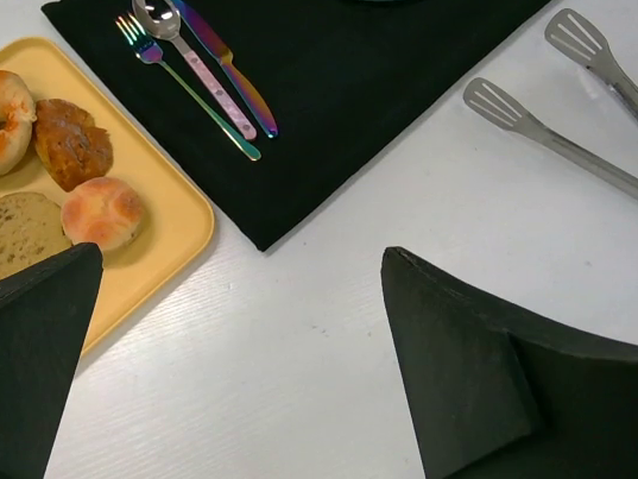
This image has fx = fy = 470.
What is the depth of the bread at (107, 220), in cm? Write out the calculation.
Physical span: about 6.3 cm
Edge pixels: (74, 187), (129, 242)
Apparent span = sqrt((129 - 74)^2 + (242 - 187)^2) = 78 px
Depth = focal length * physical span / apparent span = 470 * 6.3 / 78 = 38.0 cm
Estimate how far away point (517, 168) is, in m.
0.41
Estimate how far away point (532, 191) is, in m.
0.40
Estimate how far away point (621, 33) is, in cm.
46.6
